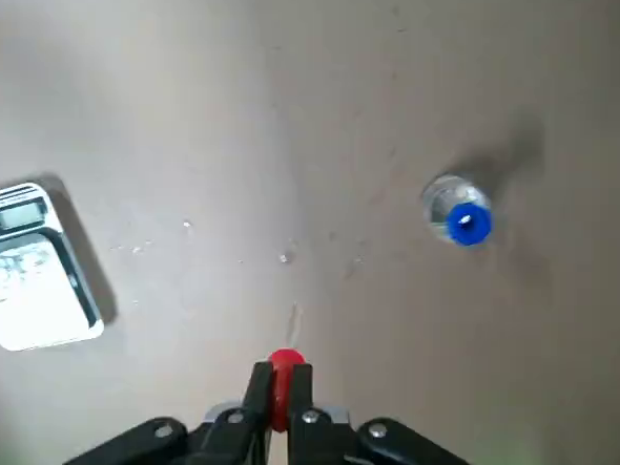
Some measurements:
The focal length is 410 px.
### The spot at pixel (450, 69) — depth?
15.7 in

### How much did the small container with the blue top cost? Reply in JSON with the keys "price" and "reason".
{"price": null, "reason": "The price can't be told from the photo."}

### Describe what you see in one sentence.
My black gripper is holding a red-topped item that looks like a dropper over a greyish-brown surface with scattered droplets, with a digital scale at the left and a small clear container with a blue top at the right.

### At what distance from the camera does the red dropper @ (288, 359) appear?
5.9 in

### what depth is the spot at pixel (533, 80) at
15.5 in

